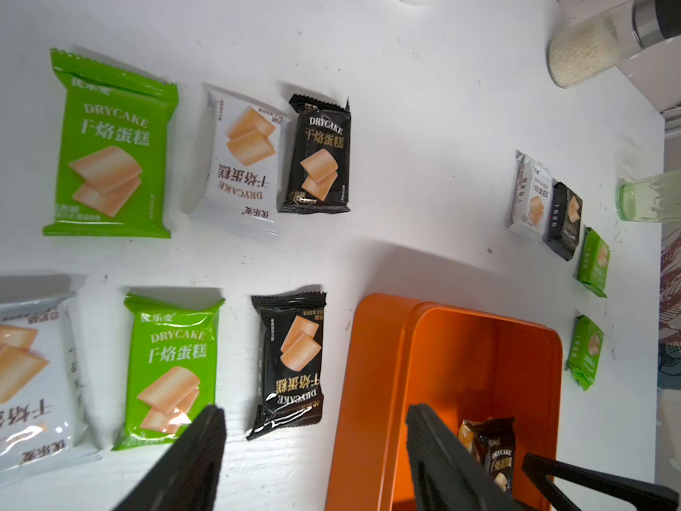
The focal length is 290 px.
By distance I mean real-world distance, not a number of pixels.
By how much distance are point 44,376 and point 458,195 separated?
324mm

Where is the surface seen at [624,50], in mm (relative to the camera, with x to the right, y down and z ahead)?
(314, -214, 346)

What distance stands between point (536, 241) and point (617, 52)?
213mm

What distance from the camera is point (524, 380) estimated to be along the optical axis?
0.30m

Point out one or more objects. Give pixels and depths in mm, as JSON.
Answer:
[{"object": "black table packet", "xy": [289, 360], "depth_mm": 186}, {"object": "green packet", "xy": [584, 352], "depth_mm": 398}]

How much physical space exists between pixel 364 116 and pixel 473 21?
188 mm

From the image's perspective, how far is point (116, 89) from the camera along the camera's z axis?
13.7 centimetres

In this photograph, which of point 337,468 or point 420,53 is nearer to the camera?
point 337,468

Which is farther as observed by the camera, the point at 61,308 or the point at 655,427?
the point at 655,427

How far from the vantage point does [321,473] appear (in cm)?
21.6

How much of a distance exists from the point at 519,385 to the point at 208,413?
31.1cm

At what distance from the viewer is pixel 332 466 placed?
8.63 inches

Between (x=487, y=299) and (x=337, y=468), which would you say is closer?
(x=337, y=468)

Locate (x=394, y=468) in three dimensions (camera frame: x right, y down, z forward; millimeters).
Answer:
(31, 118, 177)

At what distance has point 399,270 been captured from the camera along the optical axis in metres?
0.26

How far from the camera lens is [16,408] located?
11.9 centimetres

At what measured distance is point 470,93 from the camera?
0.31 meters

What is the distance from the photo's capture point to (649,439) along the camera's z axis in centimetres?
54.8
